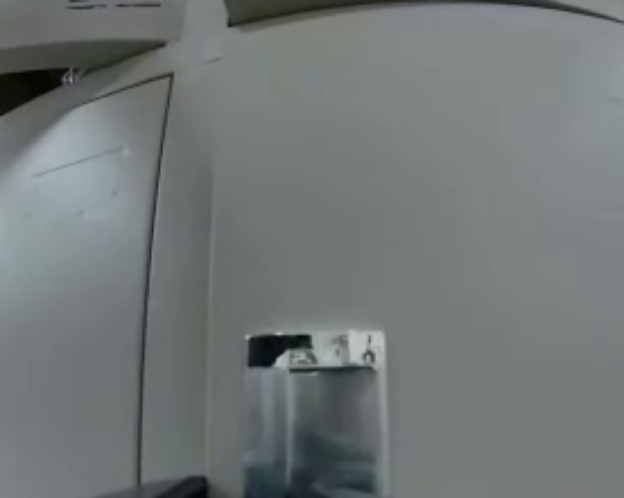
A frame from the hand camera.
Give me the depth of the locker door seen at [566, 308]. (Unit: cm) 11.9 cm
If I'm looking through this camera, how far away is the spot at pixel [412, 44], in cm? 17.0 cm
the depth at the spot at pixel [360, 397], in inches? 4.2 in
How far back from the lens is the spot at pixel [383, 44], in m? 0.170 m
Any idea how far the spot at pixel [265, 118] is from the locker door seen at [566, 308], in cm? 14.8 cm
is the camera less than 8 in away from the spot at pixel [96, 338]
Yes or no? Yes
